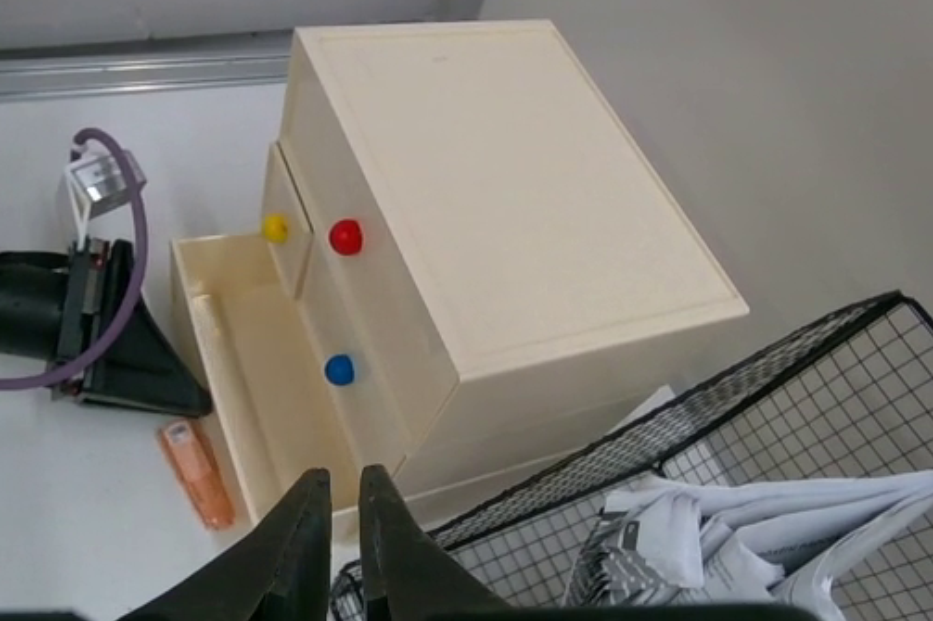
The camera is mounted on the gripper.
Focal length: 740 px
<question>If this image were split down the middle into two tiles, which tile would hold the yellow knob, left or right? Format: JSON</question>
<answer>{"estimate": "left"}</answer>
<question>Within the frame, could more equal-width items be lined up side by side to the right of the yellow knob than to its left? Format: JSON</question>
<answer>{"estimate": "yes"}</answer>
